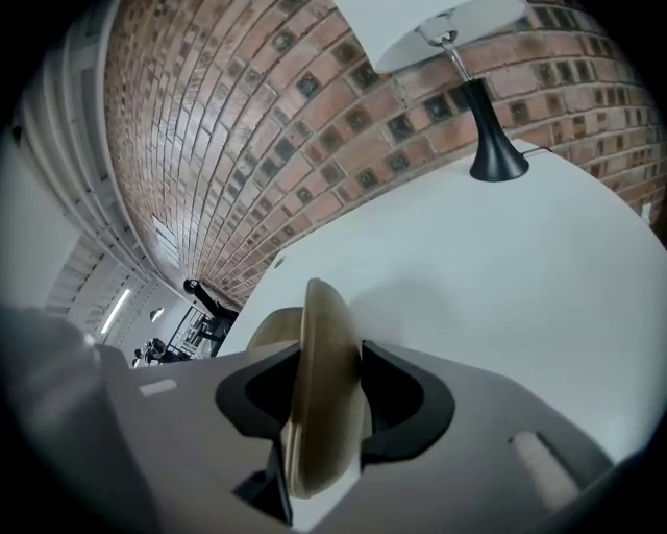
Depth estimate for the spot at pixel x=271, y=304, please. A rough figure will do. Write numbers in words.
Thirty-five centimetres.
Depth estimate for the spot at pixel x=296, y=180, please. A rough figure will do. Write numbers in words.
Thirty-eight centimetres.
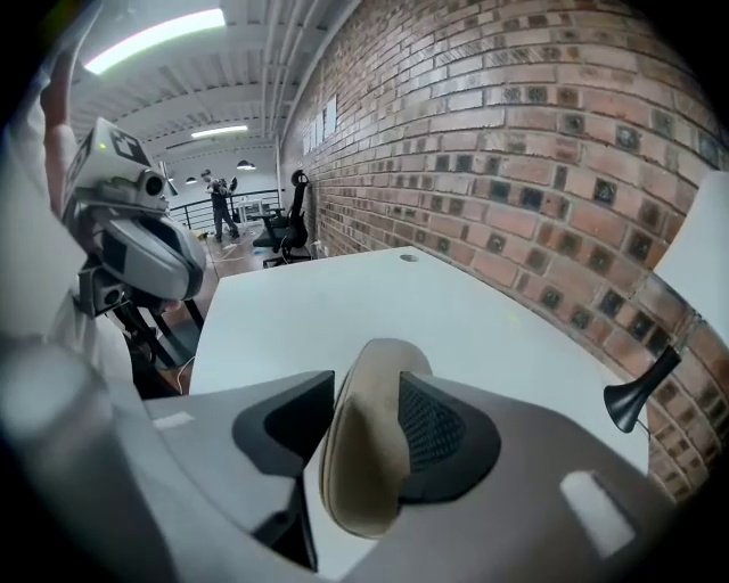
Depth estimate for the spot at pixel x=419, y=206, please. A rough figure will do. Write numbers in words.
Fifty-four centimetres.
Depth estimate for the spot at pixel x=232, y=236, please. A rough figure will do. Write numbers in words.
Three hundred thirty-eight centimetres.
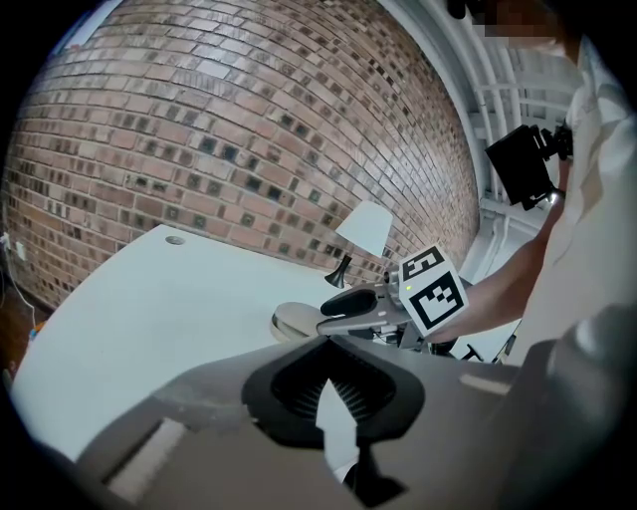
Depth estimate for the spot at pixel x=267, y=152, please. A rough figure will do. Write numbers in words.
Forty-two centimetres.
Depth estimate for the spot at pixel x=219, y=254, please. A rough figure will do. Write numbers in words.
Forty centimetres.
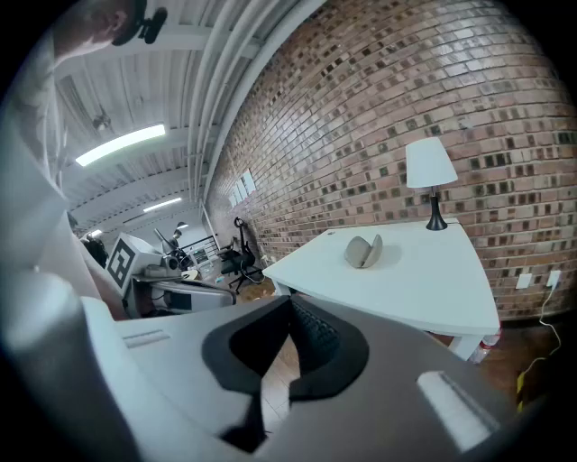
Depth estimate for the spot at pixel x=200, y=263, please. A rough figure will do. Write numbers in words.
Three hundred eighty-eight centimetres.
Depth estimate for the spot at pixel x=276, y=163, please. A rough figure will do. Write numbers in words.
One hundred twenty centimetres.
